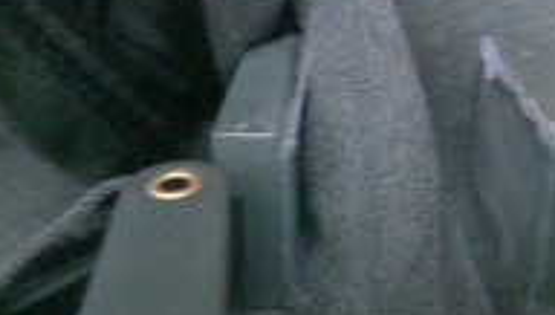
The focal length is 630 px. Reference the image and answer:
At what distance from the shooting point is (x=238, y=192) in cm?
8.1

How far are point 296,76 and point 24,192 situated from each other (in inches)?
2.82

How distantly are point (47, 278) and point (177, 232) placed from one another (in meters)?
0.016

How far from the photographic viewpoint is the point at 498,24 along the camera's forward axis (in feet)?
0.370

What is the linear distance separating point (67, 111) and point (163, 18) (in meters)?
0.024

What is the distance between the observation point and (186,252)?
0.067 m

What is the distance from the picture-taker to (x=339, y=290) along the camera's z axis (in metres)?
0.086

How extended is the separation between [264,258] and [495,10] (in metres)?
0.066

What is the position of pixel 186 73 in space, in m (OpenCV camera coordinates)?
(-0.017, -0.017, 0.124)

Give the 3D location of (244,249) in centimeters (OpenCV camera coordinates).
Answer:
(-0.4, 1.2, 8.2)

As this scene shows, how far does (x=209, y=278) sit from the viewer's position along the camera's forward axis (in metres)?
0.063

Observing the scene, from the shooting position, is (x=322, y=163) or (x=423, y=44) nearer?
(x=322, y=163)

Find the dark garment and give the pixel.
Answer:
(27, 41)

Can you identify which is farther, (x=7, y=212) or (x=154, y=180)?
(x=7, y=212)

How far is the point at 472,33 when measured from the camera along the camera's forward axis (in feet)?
0.375

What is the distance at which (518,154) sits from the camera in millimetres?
86

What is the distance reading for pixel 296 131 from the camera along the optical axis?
0.082 meters

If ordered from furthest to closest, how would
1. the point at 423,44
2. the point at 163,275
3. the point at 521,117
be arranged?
the point at 423,44, the point at 521,117, the point at 163,275
